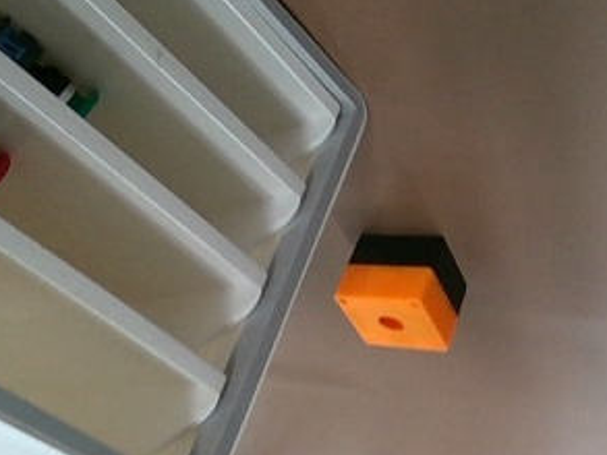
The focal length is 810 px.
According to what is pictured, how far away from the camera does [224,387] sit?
434mm

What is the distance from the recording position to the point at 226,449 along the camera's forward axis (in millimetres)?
419

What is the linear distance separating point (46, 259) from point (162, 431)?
10.7cm

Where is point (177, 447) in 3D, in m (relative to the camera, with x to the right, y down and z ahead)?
(-0.065, 0.114, 0.414)

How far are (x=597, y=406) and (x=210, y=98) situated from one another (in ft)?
1.702

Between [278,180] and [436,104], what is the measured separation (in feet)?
0.384

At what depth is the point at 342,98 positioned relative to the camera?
530 mm

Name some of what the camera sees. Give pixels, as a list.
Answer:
- drawer [21,358]

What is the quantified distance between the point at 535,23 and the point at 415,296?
0.238 meters

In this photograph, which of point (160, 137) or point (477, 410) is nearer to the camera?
point (160, 137)

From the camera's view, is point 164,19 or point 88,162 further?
point 164,19

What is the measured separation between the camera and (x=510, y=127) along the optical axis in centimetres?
51.0

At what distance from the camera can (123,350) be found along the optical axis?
0.415 meters

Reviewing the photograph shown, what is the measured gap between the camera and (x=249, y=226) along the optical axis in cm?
50.1

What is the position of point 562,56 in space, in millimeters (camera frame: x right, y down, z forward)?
(147, -97, 452)

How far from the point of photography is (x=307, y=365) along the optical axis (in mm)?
929

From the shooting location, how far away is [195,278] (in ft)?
1.536
